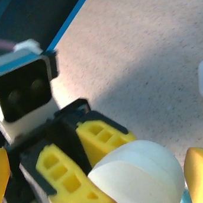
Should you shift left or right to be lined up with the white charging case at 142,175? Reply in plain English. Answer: I'm going with right.
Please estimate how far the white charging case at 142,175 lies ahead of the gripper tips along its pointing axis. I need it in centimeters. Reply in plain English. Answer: Around 0.8 centimeters forward.
